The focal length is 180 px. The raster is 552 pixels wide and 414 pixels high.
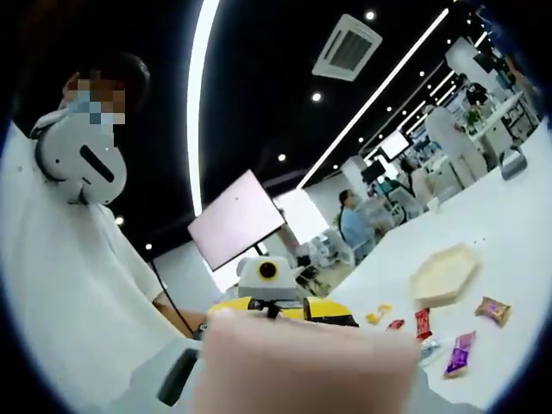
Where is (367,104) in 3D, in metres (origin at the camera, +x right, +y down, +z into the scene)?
(1.895, -2.344, 3.079)

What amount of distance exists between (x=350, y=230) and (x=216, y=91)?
2.312 m

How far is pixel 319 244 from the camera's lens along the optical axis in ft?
15.729

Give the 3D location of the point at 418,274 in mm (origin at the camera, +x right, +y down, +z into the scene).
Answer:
(402, 176, 393)

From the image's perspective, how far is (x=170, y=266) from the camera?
4.119 metres

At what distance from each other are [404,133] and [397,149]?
1.076 feet

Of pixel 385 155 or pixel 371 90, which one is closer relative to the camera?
pixel 385 155

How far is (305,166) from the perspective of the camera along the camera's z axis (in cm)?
490.0

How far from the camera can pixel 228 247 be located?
1.025 m

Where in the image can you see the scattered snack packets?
[456,350]

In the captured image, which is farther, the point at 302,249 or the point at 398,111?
the point at 398,111

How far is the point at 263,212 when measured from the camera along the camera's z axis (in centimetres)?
94.4

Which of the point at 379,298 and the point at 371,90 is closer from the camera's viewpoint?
the point at 379,298

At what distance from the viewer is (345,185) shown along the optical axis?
6.495 metres

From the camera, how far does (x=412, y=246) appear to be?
25.26 inches

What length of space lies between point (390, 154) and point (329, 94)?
1460mm

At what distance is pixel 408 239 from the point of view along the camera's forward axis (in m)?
0.750

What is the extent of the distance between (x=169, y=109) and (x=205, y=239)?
1.712 metres
